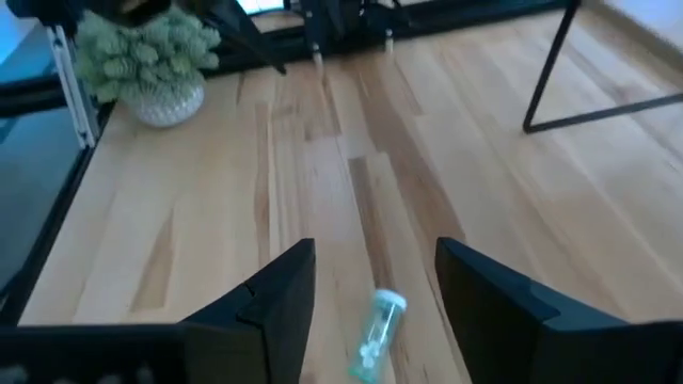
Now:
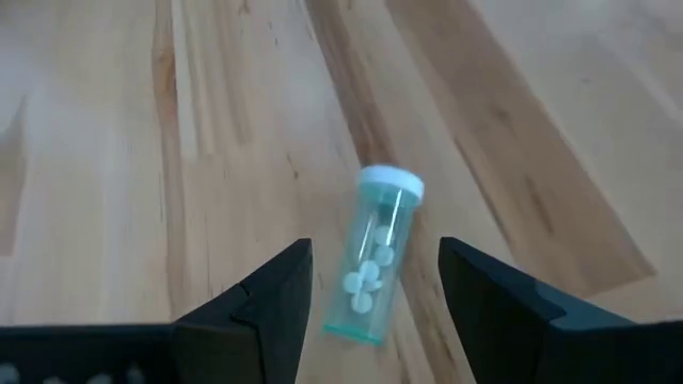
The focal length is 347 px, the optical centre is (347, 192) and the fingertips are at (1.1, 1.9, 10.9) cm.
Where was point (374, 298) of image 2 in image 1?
[375, 361]
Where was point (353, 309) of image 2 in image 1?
[363, 365]
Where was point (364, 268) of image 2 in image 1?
[371, 344]
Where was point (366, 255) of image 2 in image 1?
[373, 337]
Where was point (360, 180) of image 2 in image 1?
[373, 293]
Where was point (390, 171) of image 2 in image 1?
[390, 293]
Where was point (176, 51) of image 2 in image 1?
[270, 196]
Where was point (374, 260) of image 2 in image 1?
[377, 340]
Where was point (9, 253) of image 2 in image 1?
[162, 305]
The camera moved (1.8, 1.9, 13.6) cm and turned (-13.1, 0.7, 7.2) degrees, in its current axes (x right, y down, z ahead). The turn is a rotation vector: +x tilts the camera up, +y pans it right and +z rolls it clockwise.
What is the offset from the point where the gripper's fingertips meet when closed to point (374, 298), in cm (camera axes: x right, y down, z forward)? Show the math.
Same point in image 1: (375, 361)
Lens distortion: small, but the parallax is too slight for a reliable depth
Depth by eye ≈ 12.8 cm
Right of the camera = (x − centre x) × depth ÷ focal length = (374 − 347) × 12.8 ÷ 347 = 1.0 cm
Down from the camera = (y − centre y) × depth ÷ focal length = (298 − 192) × 12.8 ÷ 347 = 3.9 cm
From the fingertips = (right, down, depth) − fingertips = (1.0, 3.9, 12.8) − (1.1, 1.9, 10.9) = (-0.1, 2.0, 1.9) cm
Between the fingers? no
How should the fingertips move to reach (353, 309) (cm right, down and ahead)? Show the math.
Same point in image 1: (363, 365)
Lens distortion: small, but the parallax is too slight for a reliable depth
Depth by eye ≈ 12.7 cm
Right of the camera = (x − centre x) × depth ÷ focal length = (353 − 347) × 12.7 ÷ 347 = 0.2 cm
Down from the camera = (y − centre y) × depth ÷ focal length = (309 − 192) × 12.7 ÷ 347 = 4.3 cm
From the fingertips = (right, down, depth) − fingertips = (0.2, 4.3, 12.7) − (1.1, 1.9, 10.9) = (-0.9, 2.4, 1.8) cm
Between the fingers? no
